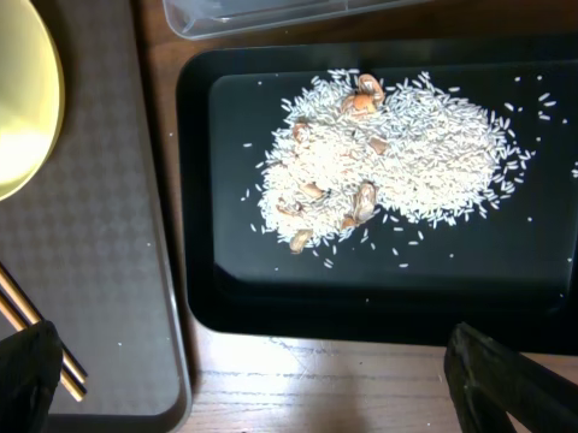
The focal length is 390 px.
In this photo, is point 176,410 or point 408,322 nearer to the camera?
point 408,322

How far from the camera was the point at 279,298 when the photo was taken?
0.302 metres

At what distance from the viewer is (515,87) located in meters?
0.259

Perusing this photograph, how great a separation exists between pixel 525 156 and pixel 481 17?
9.3 cm

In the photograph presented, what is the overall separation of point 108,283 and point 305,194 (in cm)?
17.7

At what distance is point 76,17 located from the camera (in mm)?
268

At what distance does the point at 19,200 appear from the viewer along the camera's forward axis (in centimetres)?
30.0

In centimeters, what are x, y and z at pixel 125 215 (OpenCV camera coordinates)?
(-12.9, 0.0, 29.6)

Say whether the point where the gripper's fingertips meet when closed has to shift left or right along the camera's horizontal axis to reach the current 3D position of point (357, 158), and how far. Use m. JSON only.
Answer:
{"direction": "right", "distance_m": 0.055}

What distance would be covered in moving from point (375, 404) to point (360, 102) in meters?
0.231

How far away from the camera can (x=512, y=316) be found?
28.8 cm

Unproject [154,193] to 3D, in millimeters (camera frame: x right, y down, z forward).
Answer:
(-101, -18, 285)

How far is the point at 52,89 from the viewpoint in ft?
0.886

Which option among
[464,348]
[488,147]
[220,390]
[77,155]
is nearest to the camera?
[464,348]

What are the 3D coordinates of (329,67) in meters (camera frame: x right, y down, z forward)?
(0.026, -0.097, 0.258)

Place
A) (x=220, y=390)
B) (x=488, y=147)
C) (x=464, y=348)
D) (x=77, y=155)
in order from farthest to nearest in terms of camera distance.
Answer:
(x=220, y=390), (x=77, y=155), (x=488, y=147), (x=464, y=348)

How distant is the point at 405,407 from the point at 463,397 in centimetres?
25.2

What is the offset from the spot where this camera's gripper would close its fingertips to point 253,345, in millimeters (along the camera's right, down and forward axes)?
(-19, 70, 220)

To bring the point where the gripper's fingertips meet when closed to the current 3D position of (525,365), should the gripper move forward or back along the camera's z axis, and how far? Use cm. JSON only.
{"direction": "back", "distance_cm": 1.7}

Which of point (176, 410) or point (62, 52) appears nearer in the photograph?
point (62, 52)

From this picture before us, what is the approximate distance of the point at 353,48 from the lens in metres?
0.233

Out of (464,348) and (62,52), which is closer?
(464,348)

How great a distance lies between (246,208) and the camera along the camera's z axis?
0.947ft

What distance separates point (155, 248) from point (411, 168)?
197 mm

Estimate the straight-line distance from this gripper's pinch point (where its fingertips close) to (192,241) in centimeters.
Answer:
18.8

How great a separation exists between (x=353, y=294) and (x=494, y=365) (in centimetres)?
21.7

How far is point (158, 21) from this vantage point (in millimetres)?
267
